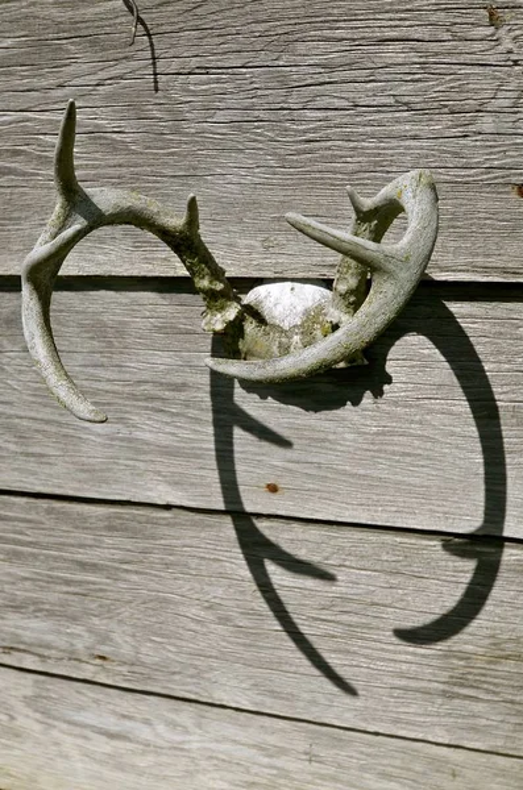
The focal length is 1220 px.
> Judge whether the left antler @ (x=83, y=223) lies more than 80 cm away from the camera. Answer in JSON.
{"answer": true}
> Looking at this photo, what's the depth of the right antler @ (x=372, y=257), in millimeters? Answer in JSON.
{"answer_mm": 1115}
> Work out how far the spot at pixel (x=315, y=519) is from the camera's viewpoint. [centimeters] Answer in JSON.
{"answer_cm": 144.3}
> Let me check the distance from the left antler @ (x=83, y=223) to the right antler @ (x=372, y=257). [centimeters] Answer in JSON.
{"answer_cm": 28.5}
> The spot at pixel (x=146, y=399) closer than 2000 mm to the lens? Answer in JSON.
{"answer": true}
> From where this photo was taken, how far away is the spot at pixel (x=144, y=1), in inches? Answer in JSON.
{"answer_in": 52.9}
